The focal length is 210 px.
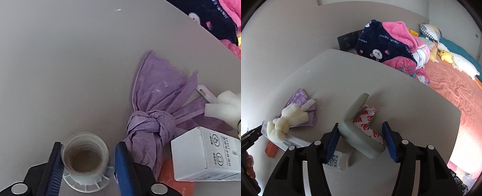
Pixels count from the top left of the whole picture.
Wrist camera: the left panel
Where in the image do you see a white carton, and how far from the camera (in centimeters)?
(216,158), 10.8 centimeters

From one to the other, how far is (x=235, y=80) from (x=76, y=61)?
23.6 centimetres

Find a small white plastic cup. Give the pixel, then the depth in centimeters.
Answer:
(86, 163), 11.5 centimeters

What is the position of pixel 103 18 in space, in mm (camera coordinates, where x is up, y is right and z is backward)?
(94, -18, -233)

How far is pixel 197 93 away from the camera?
8.46 inches

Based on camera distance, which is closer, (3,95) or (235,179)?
(3,95)

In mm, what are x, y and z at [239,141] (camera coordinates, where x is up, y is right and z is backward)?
(-31, 90, -135)

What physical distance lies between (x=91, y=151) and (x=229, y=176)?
0.324 feet

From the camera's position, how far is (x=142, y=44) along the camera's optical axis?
0.229 meters

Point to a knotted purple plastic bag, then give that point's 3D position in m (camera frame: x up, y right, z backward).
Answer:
(153, 114), at (-0.012, 0.024, -0.147)

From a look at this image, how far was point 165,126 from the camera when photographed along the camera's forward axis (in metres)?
0.142

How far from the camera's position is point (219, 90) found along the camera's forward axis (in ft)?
0.792

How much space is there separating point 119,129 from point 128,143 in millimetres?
21

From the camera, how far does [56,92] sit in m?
0.149

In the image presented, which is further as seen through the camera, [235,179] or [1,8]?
[1,8]

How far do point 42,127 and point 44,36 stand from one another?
93mm

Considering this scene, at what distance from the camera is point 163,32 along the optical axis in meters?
0.267

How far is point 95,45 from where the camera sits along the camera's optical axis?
0.198 m

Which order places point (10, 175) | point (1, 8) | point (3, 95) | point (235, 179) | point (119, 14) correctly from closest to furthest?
1. point (10, 175)
2. point (3, 95)
3. point (235, 179)
4. point (1, 8)
5. point (119, 14)

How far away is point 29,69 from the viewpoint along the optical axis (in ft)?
0.495
